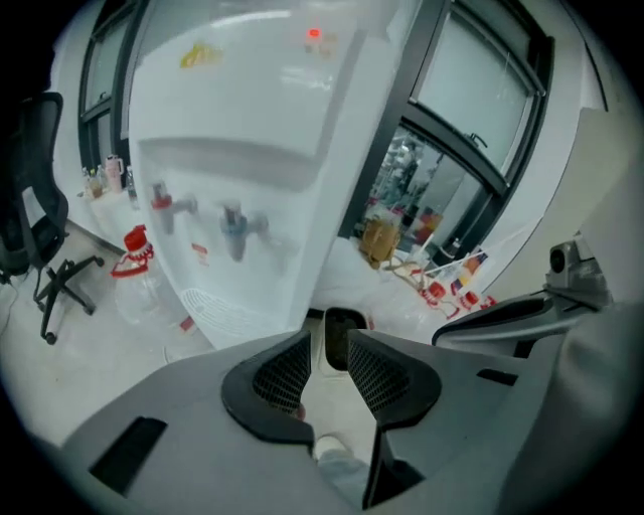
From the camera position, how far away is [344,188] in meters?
0.11

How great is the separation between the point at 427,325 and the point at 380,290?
228 mm

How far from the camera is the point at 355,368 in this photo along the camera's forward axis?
0.317 feet

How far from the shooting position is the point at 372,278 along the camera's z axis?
24.25 inches

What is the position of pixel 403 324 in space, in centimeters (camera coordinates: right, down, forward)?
(28.3, 25.0, 48.7)

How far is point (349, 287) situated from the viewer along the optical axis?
2.078ft

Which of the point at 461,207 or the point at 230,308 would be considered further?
the point at 461,207

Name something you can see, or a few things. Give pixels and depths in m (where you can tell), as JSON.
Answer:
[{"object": "red-capped bottle", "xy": [135, 272]}, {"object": "red tap", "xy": [167, 201]}, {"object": "drip grille", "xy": [217, 307], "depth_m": 0.259}]

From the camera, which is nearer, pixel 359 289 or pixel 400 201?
pixel 359 289

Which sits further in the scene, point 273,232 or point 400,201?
point 400,201

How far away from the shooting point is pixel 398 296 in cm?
52.4

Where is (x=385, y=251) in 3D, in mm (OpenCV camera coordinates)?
(252, -15, 600)

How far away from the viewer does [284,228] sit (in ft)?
0.57

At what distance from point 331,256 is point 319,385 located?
55.7 centimetres

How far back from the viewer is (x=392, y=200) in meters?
1.04

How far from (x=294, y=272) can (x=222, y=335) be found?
19.1cm

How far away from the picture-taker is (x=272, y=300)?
0.25 metres

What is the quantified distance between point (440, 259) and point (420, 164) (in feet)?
2.13
